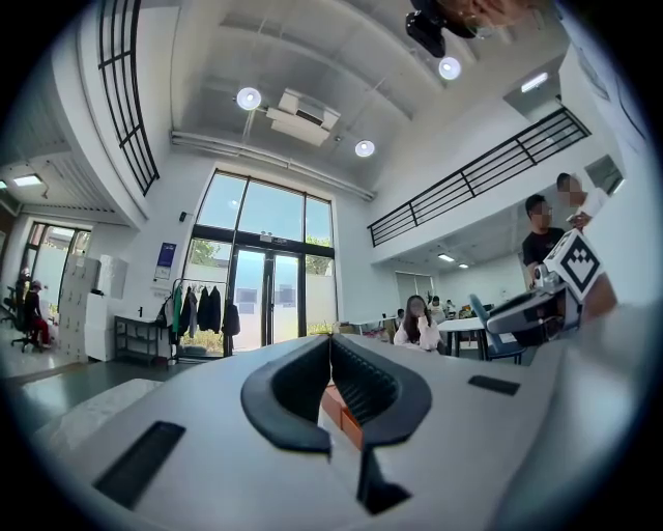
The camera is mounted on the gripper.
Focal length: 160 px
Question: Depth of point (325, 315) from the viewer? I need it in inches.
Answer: approximately 143.7 inches

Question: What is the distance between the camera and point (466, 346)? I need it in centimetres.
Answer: approximately 223.1 centimetres

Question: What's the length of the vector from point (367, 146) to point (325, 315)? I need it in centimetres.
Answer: approximately 431.4 centimetres

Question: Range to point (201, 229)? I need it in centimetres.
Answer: approximately 258.9 centimetres

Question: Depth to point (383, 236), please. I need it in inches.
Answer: approximately 172.9 inches

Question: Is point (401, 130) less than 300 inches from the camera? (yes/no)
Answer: yes

